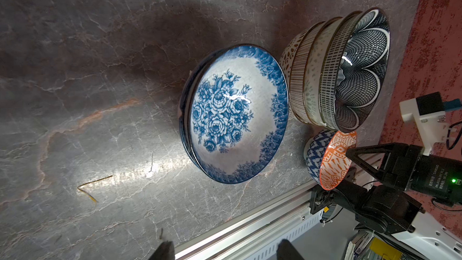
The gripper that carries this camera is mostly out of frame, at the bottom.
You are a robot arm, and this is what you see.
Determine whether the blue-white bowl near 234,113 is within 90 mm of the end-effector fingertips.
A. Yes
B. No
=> B
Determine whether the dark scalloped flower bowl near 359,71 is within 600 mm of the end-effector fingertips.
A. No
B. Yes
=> B
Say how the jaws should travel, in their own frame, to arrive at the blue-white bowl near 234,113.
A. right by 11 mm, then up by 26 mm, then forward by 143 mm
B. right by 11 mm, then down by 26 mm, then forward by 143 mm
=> A
